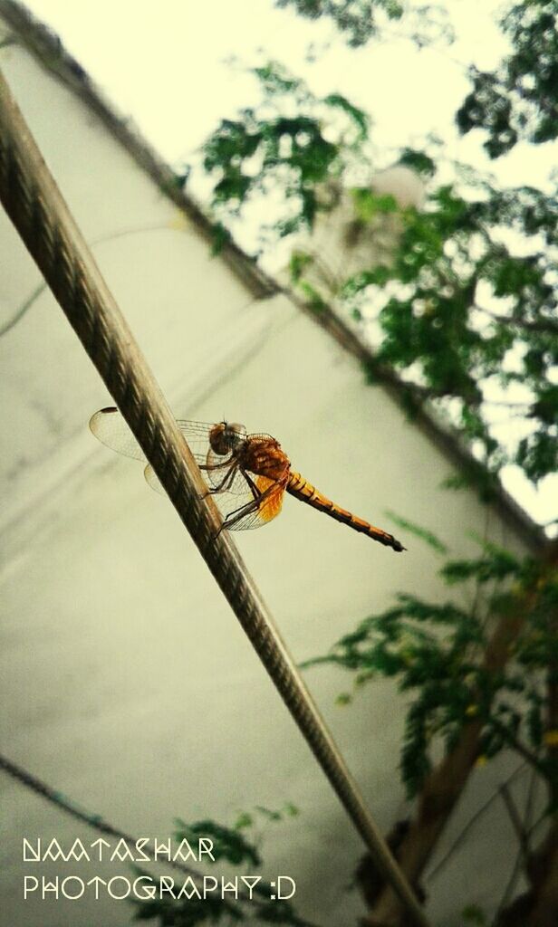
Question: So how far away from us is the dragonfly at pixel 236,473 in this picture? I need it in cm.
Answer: 13.3 centimetres

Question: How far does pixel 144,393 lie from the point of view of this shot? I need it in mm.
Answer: 93 millimetres

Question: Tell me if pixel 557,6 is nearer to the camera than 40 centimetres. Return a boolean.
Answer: true

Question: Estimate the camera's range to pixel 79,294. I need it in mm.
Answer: 85 millimetres

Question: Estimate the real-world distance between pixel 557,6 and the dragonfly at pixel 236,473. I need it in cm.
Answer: 14.6 centimetres

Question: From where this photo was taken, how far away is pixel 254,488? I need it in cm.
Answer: 13.7 centimetres

